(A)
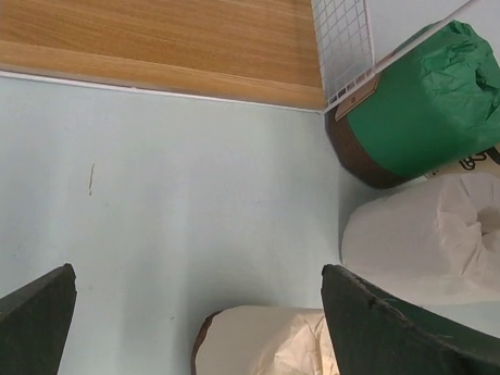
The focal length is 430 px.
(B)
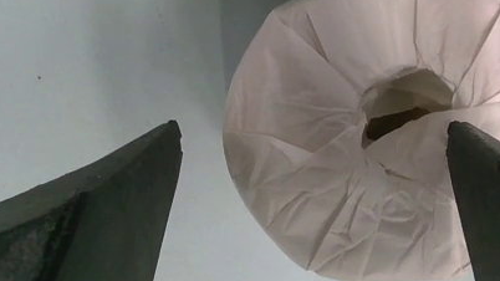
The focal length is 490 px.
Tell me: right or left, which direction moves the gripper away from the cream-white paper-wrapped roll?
left
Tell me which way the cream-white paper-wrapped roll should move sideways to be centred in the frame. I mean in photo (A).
left
